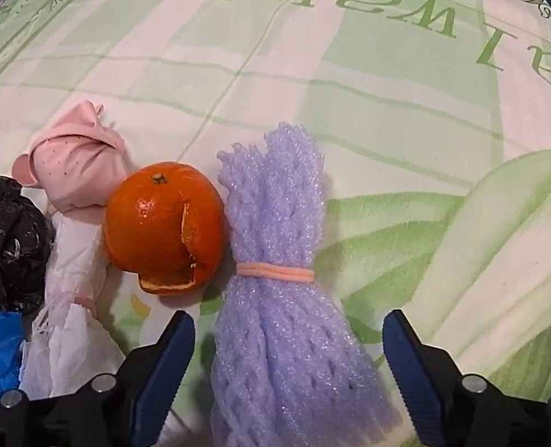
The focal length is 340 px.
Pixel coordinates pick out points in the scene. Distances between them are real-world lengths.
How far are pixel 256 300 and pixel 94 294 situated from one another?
0.273 feet

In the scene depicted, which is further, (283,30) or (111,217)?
(283,30)

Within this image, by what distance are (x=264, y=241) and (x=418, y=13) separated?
245 mm

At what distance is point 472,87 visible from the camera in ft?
0.608

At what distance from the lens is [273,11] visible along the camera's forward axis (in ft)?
0.808

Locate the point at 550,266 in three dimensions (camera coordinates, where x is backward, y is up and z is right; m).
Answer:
(-0.133, -0.022, 0.141)

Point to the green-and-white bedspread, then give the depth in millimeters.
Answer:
(398, 99), 185 millimeters

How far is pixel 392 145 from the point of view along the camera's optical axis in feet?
0.558

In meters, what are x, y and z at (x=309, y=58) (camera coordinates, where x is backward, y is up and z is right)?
(-0.212, 0.112, 0.022)

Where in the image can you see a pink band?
(276, 271)

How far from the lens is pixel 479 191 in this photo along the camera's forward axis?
0.152 m

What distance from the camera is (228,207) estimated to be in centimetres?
13.0

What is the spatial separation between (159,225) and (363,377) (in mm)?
92

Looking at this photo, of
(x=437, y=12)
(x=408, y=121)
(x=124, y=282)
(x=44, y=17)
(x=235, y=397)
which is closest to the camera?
(x=235, y=397)

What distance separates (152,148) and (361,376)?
167mm

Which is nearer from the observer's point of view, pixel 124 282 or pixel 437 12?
pixel 124 282

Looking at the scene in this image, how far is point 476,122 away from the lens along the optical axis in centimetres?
17.2

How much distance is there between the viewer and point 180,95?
0.213 m

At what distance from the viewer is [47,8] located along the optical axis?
0.381 m
